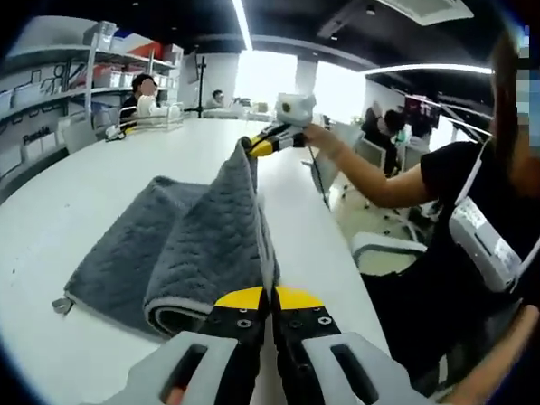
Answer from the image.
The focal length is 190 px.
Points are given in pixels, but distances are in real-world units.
The distance separating the point at (x=360, y=99) and the point at (x=266, y=59) is roughly 3.25 m.
The segment joining the point at (x=353, y=284) and the point at (x=325, y=145) has a length of 0.35 m.
From the viewpoint of this photo, the point at (x=266, y=59) is 4.62 m away.
The point at (x=149, y=69) and the point at (x=240, y=49) are 3.29 m apart.
